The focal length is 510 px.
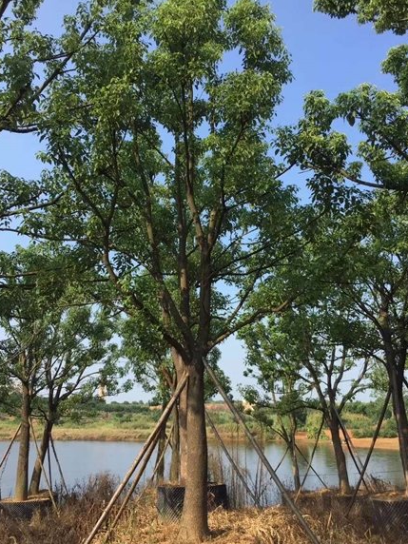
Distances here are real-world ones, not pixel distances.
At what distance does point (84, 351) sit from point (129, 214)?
22.7 feet

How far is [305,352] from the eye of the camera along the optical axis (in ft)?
38.1

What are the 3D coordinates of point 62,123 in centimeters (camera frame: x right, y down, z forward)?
(-139, -146, 498)

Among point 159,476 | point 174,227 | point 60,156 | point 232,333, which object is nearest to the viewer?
point 60,156

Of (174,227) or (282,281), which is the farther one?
(174,227)

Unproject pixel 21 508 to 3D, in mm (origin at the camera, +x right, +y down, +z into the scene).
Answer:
(-3288, 4256, 9103)

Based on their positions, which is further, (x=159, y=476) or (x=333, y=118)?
(x=159, y=476)

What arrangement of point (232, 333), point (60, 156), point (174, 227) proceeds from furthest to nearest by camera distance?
point (174, 227), point (232, 333), point (60, 156)

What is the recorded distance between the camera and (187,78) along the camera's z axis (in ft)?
17.9

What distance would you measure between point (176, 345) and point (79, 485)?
7185 millimetres

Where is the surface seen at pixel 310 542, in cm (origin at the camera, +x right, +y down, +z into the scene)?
(118, 299, 561)

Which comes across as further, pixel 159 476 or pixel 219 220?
pixel 159 476

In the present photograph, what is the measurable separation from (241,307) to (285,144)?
2067 mm

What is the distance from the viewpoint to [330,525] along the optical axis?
21.3 feet

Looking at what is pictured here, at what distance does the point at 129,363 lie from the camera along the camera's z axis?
14311 millimetres

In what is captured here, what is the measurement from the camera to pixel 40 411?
12015 millimetres

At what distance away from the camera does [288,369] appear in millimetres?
13348

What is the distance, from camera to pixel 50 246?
678cm

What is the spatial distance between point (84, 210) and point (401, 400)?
20.1 feet

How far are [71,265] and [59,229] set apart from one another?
0.43m

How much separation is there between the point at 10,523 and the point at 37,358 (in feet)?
15.2

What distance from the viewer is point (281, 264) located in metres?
5.90

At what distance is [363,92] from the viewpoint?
19.6 ft
